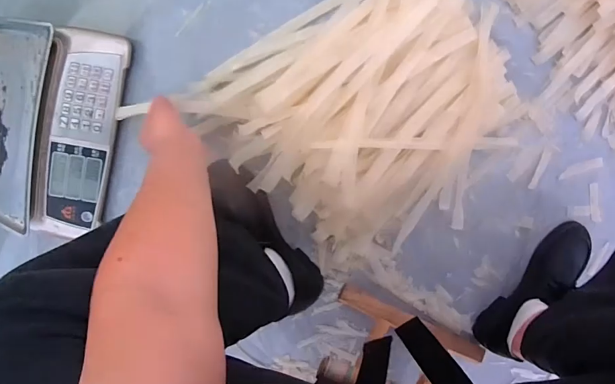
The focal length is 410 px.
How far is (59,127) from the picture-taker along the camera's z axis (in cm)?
55.8

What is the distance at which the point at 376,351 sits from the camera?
387 millimetres

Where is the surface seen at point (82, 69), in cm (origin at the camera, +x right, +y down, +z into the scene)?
(-35.3, -18.7, 54.9)

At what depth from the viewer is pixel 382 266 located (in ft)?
1.993

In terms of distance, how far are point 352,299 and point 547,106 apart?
41.8cm

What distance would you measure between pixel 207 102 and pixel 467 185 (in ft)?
1.258

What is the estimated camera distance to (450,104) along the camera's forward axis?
51.1 cm

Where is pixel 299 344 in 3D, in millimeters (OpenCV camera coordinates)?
(-18, 256, 663)

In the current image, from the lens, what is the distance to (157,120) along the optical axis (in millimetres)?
460

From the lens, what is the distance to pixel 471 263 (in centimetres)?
59.9

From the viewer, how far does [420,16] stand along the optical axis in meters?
0.474

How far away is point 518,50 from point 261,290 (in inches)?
19.69

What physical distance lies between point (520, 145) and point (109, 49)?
2.103 ft

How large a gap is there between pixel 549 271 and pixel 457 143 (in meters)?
0.250

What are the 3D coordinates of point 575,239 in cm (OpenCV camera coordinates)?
(42.3, 7.6, 55.2)

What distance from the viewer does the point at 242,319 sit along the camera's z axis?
45.8 cm

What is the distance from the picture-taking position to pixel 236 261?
0.471 m
